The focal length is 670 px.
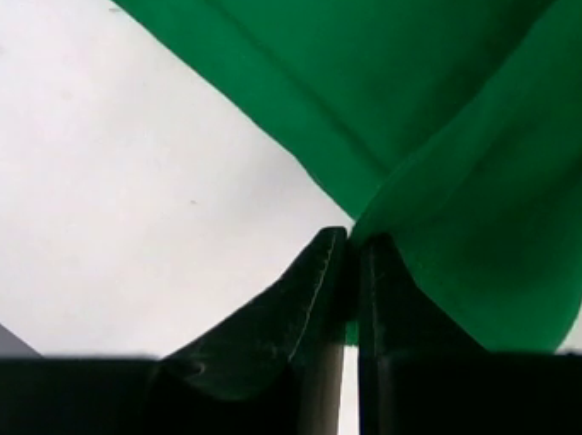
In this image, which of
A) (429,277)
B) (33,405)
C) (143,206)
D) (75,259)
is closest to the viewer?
(33,405)

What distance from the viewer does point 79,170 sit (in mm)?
236

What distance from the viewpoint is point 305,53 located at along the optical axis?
0.571 ft

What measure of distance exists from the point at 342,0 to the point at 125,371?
141 mm

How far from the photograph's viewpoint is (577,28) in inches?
5.30

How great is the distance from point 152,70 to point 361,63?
6.5 cm

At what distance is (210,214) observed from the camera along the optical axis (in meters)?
0.226

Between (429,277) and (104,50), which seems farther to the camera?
(104,50)

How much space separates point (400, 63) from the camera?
16.5cm

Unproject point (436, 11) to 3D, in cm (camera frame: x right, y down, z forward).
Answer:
(3.5, -4.9, 15.3)

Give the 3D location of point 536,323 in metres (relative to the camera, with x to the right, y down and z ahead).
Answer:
(0.064, 0.028, 0.170)

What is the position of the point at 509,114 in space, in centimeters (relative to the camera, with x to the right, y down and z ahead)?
(5.0, -2.4, 14.8)

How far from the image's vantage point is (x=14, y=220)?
268 millimetres

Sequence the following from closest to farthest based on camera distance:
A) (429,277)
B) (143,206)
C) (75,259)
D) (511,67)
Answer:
(511,67), (429,277), (143,206), (75,259)

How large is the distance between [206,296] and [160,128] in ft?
0.234

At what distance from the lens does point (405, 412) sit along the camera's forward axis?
39 millimetres

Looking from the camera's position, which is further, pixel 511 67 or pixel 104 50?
pixel 104 50

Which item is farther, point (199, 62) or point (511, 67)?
point (199, 62)

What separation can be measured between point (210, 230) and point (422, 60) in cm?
10.0

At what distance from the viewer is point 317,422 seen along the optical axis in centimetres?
8.8

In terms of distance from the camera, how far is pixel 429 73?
163mm

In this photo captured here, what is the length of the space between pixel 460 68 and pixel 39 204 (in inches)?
6.59
